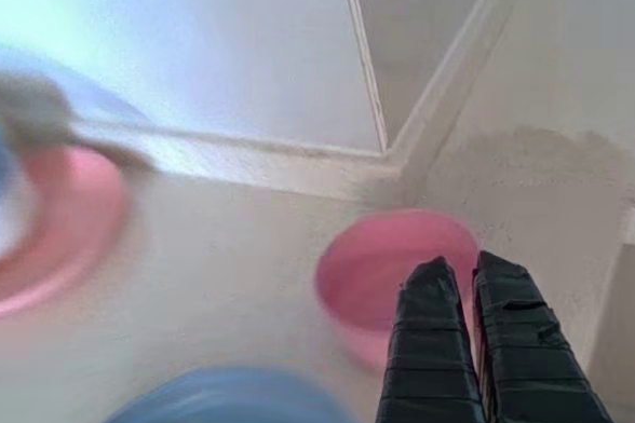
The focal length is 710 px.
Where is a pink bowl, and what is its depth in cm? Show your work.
Position in the image: (392, 241)
Edge pixels: (333, 320), (465, 226)
Size in the image = √((465 − 333)² + (320 − 226)²) = 162 px
True size ≈ 10.9 cm
Distance from the camera = focal length × true size ÷ size in the image = 710 × 10.9 ÷ 162 = 47.8 cm
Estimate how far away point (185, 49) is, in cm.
54.3
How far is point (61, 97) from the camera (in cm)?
65.5
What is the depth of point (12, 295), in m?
0.566
